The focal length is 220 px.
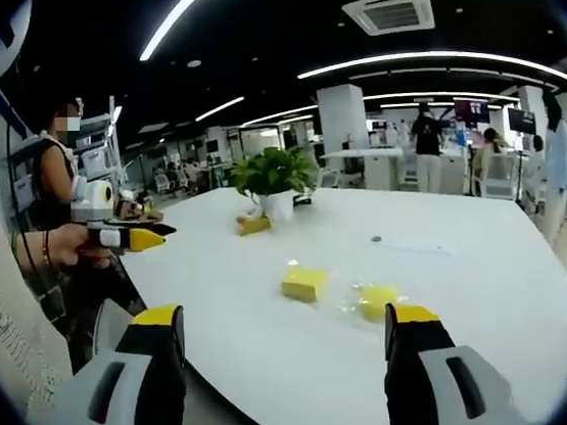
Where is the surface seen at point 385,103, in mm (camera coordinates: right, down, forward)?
(3007, -3211, 5262)

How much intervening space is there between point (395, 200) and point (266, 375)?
3.134 feet

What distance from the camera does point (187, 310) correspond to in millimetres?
458

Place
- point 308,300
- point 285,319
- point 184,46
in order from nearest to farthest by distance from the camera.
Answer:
1. point 285,319
2. point 308,300
3. point 184,46

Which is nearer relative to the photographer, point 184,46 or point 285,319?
point 285,319

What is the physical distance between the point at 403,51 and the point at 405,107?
2.82 meters

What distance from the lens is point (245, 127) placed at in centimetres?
550.8

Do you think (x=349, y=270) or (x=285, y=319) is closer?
(x=285, y=319)

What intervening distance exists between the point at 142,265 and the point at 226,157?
17.769ft

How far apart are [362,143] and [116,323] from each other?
5.83 m

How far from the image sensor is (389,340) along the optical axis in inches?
3.23

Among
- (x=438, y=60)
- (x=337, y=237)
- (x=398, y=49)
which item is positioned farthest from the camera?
(x=438, y=60)

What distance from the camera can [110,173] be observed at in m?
1.67

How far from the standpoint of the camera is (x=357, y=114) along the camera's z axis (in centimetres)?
508.8

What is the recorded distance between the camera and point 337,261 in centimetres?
57.6

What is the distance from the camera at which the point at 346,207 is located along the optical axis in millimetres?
982

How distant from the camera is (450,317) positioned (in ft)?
0.94

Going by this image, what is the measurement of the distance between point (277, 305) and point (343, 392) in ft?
0.82

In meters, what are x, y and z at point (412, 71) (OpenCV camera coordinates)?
(3.151, -3.475, 3.733)

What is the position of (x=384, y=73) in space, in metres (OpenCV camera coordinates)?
(2.510, -3.473, 4.107)

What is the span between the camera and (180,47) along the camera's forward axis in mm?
2079

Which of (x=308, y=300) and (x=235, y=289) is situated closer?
(x=308, y=300)

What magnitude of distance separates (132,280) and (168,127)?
610.8 cm
